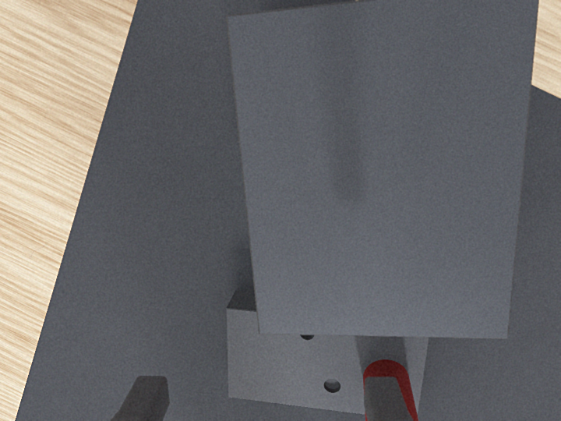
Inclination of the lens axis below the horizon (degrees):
71 degrees
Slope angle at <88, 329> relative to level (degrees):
0 degrees
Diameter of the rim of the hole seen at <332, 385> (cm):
1 centimeter
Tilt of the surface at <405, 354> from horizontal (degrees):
0 degrees
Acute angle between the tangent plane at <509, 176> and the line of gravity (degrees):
90 degrees
